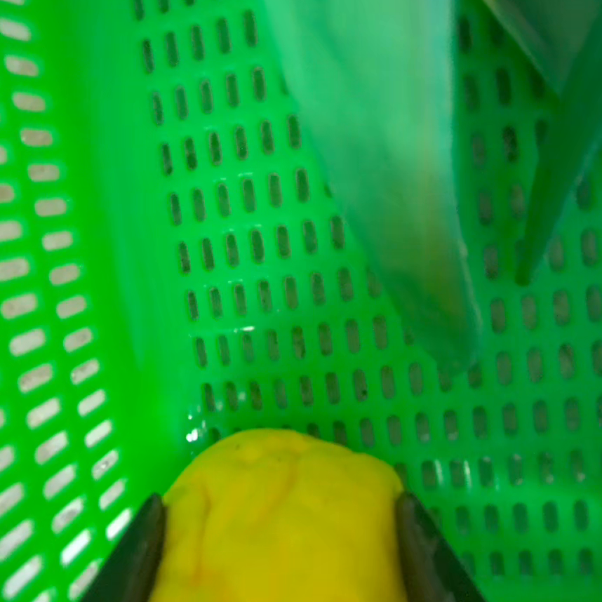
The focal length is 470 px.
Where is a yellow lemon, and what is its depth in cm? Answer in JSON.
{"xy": [278, 595], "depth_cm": 7.3}
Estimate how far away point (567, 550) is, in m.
0.111
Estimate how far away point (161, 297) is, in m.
0.121
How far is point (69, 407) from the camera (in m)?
0.105
